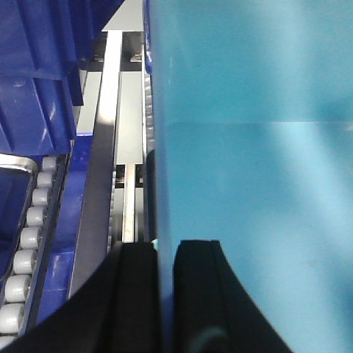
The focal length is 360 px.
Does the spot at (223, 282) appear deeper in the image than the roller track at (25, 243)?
No.
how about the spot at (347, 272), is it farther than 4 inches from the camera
Yes.
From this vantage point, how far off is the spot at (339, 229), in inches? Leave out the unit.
8.3
